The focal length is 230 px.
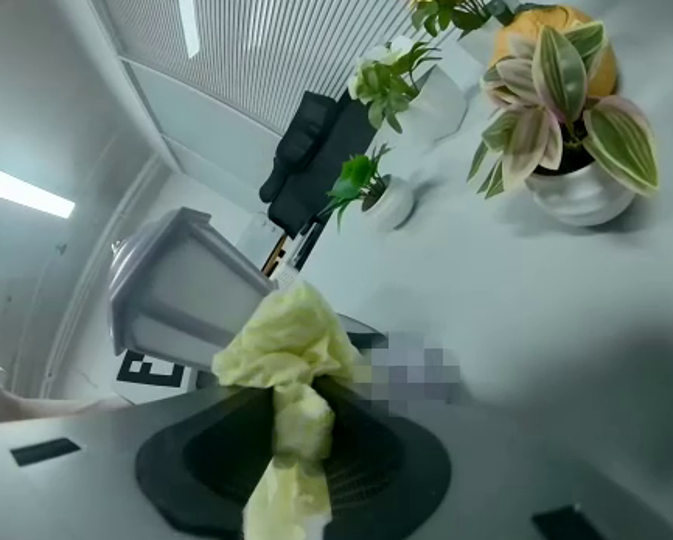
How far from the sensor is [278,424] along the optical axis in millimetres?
91

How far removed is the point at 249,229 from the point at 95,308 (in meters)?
3.223

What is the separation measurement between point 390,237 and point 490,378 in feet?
0.647

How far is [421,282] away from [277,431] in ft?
0.517

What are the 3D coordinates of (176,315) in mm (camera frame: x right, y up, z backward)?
(-58, -17, -73)

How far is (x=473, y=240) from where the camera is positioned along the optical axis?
0.561ft

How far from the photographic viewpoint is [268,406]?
0.300ft

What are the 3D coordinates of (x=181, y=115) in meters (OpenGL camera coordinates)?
(-1.215, 1.261, -1.407)

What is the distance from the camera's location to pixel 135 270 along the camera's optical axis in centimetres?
6.1

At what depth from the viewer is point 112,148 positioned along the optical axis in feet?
5.950

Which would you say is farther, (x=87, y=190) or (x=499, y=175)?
(x=87, y=190)

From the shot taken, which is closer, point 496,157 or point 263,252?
point 496,157

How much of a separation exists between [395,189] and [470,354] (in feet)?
0.586

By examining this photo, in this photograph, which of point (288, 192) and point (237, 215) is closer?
point (288, 192)

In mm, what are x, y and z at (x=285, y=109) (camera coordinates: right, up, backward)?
(-234, 811, -1015)

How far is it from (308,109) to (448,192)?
2.774ft

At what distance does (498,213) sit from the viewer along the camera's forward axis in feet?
0.523

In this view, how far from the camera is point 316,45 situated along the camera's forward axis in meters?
0.626

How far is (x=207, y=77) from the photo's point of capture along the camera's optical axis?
0.919 m

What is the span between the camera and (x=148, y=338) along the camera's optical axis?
0.074m

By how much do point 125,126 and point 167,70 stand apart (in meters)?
1.774

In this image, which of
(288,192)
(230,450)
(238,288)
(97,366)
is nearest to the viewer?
(230,450)

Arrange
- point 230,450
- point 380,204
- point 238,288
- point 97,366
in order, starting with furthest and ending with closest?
point 97,366 → point 380,204 → point 238,288 → point 230,450
